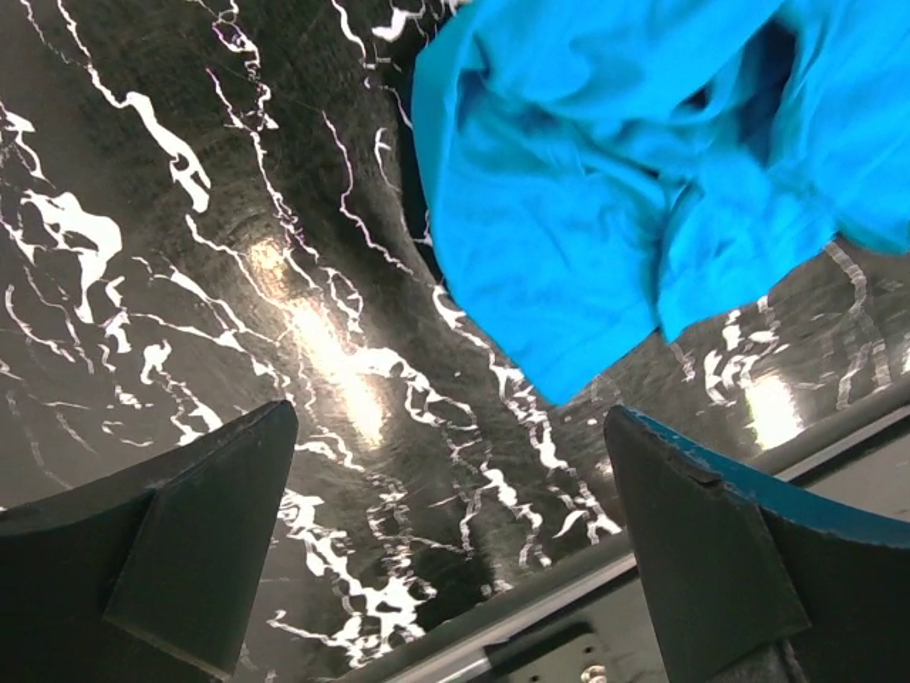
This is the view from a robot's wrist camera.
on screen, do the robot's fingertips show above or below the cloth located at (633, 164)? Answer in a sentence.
In the shot, the robot's fingertips are below the cloth located at (633, 164).
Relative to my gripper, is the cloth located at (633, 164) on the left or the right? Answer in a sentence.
The side of the gripper that the cloth located at (633, 164) is on is the right.
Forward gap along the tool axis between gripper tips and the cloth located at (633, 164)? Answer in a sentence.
Measured along the approach axis, the fingertips are short of the cloth located at (633, 164) by 149 millimetres.
